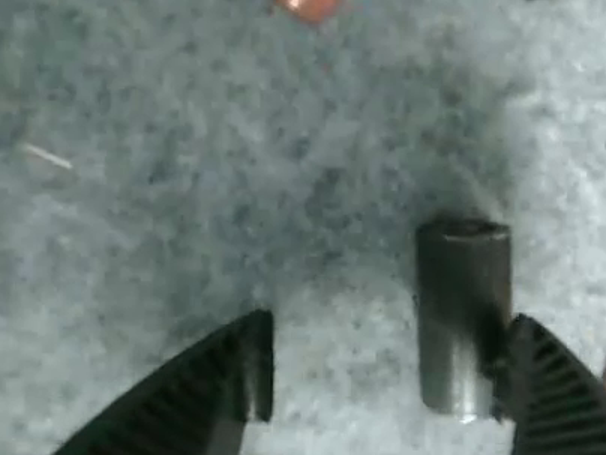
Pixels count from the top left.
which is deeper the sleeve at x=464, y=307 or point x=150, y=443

sleeve at x=464, y=307

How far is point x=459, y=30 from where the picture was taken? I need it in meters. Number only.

0.125

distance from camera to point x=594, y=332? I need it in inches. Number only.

5.8

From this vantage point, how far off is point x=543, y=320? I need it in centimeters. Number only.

14.4

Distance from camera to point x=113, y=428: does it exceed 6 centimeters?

yes

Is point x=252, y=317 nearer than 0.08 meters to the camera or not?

no

